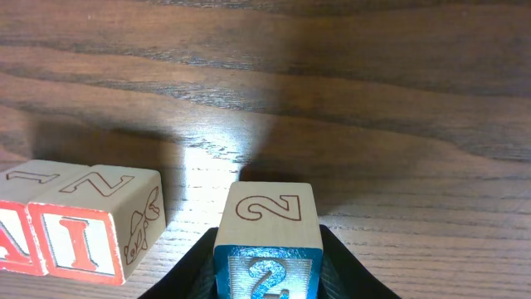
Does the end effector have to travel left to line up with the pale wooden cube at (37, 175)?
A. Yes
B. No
A
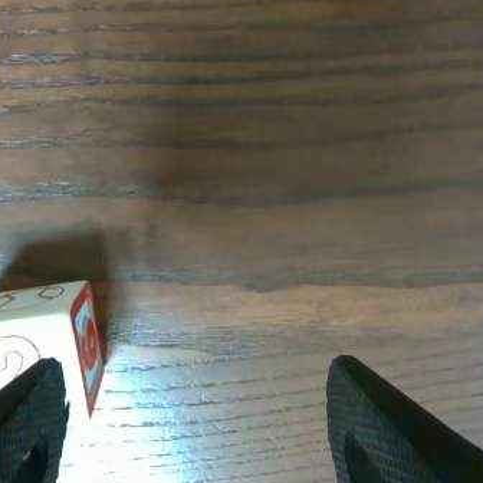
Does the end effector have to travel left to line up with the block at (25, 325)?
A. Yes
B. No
A
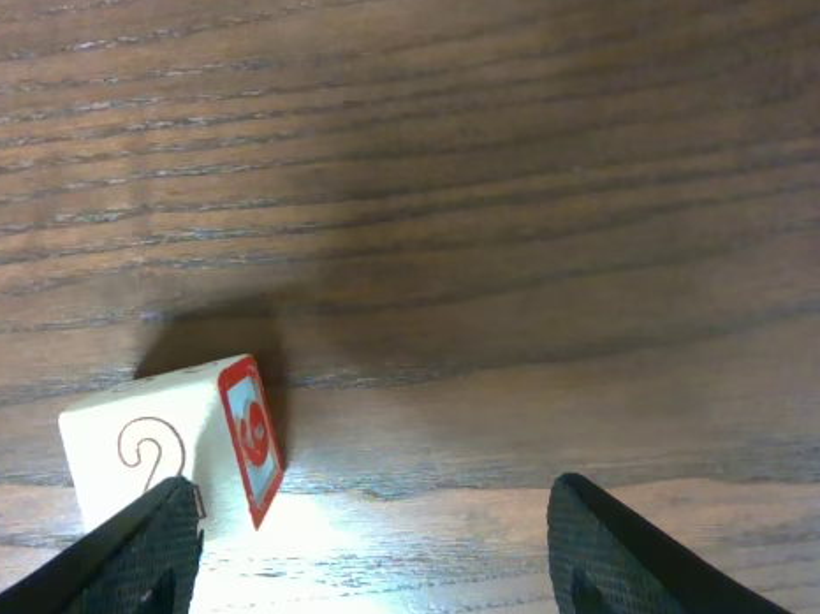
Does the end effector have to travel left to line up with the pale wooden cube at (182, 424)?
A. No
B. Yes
B
